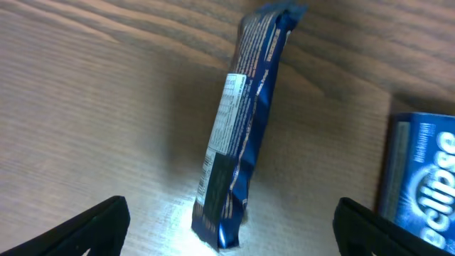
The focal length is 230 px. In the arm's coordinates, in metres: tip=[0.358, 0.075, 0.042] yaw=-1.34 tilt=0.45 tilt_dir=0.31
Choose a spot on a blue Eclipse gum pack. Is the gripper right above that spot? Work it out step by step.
Blue Eclipse gum pack: at (417, 202)
Where the gripper would land: (228, 192)
Offset right in the picture ≈ 0.100 m
Offset up in the picture ≈ -0.004 m
Picture right, in the arm's axes = (cos(yaw), sin(yaw)) = (cos(-1.34), sin(-1.34)) = (0.229, -0.973)
Picture up, in the arm's axes = (-sin(yaw), cos(yaw)) = (0.973, 0.229)
Move = offset right * picture right + offset up * picture up = 0.100 * (0.229, -0.973) + (-0.004) * (0.973, 0.229) = (0.019, -0.098) m
Goal = tip + move = (0.358, 0.075) + (0.019, -0.098) = (0.377, -0.023) m
Length of the move = sqrt(0.019^2 + (-0.098)^2) = 0.100 m
Lined up (within 0.02 m)? 0.100 >= 0.02, so no
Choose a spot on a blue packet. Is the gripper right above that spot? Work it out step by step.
Blue packet: at (266, 25)
Where the gripper would land: (228, 192)
Offset right in the picture ≈ 0.018 m
Offset up in the picture ≈ 0.087 m
Picture right, in the arm's axes = (cos(yaw), sin(yaw)) = (cos(-1.34), sin(-1.34)) = (0.229, -0.973)
Picture up, in the arm's axes = (-sin(yaw), cos(yaw)) = (0.973, 0.229)
Move = offset right * picture right + offset up * picture up = 0.018 * (0.229, -0.973) + 0.087 * (0.973, 0.229) = (0.089, 0.002) m
Goal = tip + move = (0.358, 0.075) + (0.089, 0.002) = (0.447, 0.077) m
Length of the move = sqrt(0.089^2 + 0.002^2) = 0.089 m
Lined up (within 0.02 m)? 0.089 >= 0.02, so no
